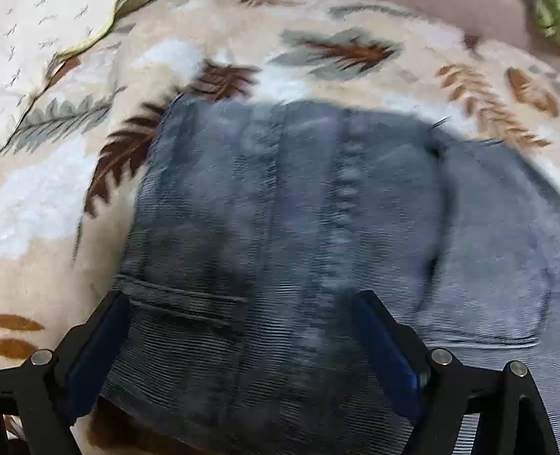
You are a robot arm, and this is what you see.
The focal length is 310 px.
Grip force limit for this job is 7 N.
What's the range from the camera to the spot at x=142, y=197?
=> 13.9 centimetres
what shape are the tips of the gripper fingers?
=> rounded
Compared with the spot at x=356, y=323, is the spot at x=320, y=32 farther from the camera? Write 1 for yes and 0 for no.
=> 1
Does the white patterned cloth at x=6, y=58 appear deeper in the image than the spot at x=356, y=308? Write 1 for yes and 0 for no.
=> 1
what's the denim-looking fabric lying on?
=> It's lying on a cream cloth with a leaf print.
Check: the spot at x=29, y=104 nearer than 35 centimetres to camera? Write 1 for yes and 0 for no.
=> 1
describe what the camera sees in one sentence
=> A piece of faded blue-grey denim-like fabric with visible seams lies on a cream cloth with a leaf print, with dark gripper fingers at the bottom edge.
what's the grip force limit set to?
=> 7 N
